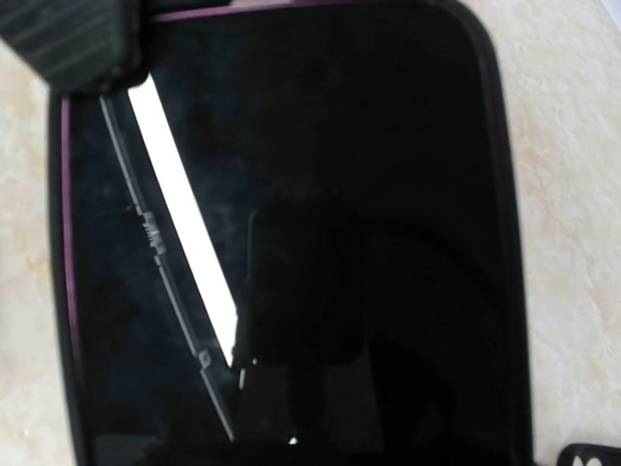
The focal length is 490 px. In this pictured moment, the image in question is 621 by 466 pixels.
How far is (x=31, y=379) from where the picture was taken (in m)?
0.186

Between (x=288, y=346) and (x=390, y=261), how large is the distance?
2.0 centimetres

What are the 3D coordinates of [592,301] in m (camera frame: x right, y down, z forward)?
(0.191, 0.045, 0.301)

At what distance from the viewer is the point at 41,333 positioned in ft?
0.634

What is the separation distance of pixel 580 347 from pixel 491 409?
0.263 meters

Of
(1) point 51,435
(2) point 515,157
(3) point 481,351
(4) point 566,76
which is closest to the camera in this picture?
(3) point 481,351

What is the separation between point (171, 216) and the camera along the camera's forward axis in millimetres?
74

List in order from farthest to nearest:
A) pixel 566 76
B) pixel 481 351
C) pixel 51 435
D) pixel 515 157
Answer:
pixel 566 76, pixel 515 157, pixel 51 435, pixel 481 351

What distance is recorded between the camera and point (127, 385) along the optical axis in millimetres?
72

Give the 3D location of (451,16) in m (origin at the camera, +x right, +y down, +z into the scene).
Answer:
(0.023, -0.035, 0.074)

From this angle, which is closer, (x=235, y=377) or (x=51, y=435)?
(x=235, y=377)

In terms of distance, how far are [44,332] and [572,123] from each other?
37.6cm

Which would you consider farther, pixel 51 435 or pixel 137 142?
pixel 51 435

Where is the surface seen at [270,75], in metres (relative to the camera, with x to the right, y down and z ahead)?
(-0.005, -0.024, 0.074)

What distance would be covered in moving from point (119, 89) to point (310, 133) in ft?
0.102

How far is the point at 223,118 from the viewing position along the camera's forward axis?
7.4 centimetres

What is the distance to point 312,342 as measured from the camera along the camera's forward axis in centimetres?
7.4

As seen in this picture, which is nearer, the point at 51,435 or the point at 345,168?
the point at 345,168

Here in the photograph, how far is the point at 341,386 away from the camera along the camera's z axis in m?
0.074

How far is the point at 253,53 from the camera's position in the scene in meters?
0.074

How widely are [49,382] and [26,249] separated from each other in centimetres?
5.9

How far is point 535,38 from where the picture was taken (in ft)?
1.213
